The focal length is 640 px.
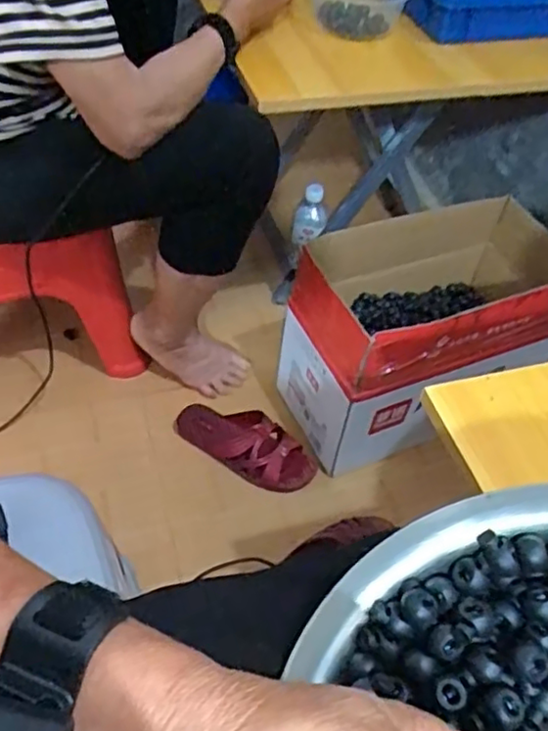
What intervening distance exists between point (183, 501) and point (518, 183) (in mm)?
897

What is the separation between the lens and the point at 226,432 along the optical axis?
3.292ft

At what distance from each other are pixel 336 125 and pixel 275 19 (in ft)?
1.918

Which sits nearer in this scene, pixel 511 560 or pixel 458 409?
pixel 511 560

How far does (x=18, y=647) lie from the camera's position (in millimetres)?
245

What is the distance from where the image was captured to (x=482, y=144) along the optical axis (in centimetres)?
130.3

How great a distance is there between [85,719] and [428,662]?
0.164 metres

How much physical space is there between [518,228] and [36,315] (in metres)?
0.823

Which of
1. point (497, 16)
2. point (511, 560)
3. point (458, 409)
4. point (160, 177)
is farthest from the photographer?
point (497, 16)

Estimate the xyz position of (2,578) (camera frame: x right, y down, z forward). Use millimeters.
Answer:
(-112, 88, 261)

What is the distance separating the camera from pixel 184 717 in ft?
0.772

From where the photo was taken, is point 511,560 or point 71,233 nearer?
point 511,560

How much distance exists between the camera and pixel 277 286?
1.291 metres

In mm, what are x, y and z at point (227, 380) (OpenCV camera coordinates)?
(-81, 26, 1114)

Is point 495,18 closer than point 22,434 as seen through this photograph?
Yes

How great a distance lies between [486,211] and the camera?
1028 millimetres

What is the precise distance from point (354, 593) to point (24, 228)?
671mm

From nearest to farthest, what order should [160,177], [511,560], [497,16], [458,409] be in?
1. [511,560]
2. [458,409]
3. [160,177]
4. [497,16]

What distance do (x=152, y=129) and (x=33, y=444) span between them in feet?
1.815

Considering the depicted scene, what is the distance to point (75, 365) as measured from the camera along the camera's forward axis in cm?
111.5

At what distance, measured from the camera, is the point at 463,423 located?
1.516ft

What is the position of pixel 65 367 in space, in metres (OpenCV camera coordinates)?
(-0.361, 0.004, 1.107)

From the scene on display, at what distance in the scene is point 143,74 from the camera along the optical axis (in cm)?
70.4
